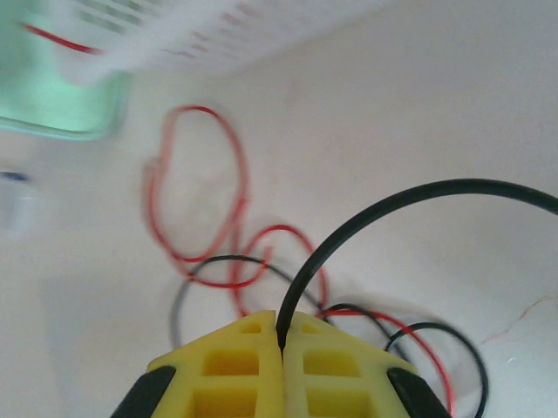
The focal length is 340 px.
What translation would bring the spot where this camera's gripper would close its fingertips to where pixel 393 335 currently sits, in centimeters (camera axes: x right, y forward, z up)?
(6.1, 9.0, -3.5)

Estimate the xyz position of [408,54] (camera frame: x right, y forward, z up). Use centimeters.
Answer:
(7.3, 18.9, 8.6)

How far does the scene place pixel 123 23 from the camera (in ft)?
0.699

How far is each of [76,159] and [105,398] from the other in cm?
24.5

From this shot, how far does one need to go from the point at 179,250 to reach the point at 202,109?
0.114 meters

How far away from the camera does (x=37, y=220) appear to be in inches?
16.08

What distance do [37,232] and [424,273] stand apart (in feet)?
1.415

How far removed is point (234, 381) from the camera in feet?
0.196

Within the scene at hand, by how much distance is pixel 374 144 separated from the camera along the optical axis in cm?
19.7

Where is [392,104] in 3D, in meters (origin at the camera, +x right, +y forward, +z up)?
(0.065, 0.193, 0.059)

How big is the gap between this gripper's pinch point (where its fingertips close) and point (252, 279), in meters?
0.145

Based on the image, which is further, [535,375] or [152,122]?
[152,122]

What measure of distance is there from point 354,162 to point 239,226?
94 mm

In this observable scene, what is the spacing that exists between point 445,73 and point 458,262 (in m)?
0.099

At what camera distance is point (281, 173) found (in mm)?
230

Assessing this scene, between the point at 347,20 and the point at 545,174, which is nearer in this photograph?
the point at 545,174

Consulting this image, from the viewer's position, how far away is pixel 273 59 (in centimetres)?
23.7

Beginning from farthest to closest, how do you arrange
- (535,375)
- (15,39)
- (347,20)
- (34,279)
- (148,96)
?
(34,279) > (148,96) > (15,39) > (347,20) > (535,375)

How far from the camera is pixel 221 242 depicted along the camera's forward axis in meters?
0.255

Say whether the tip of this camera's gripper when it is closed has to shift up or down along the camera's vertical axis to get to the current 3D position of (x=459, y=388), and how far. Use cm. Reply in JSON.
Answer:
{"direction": "down", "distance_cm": 5.6}

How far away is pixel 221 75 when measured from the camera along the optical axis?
25.8cm

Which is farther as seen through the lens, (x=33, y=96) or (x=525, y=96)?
(x=33, y=96)

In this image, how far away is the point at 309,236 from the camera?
0.711ft

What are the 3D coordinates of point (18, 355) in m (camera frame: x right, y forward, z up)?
(-0.322, 0.423, -0.183)

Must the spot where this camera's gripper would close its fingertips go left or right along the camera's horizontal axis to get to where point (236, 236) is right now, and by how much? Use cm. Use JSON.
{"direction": "left", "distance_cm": 3.1}

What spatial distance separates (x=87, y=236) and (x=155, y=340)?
0.454ft

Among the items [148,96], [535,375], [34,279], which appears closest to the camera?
[535,375]
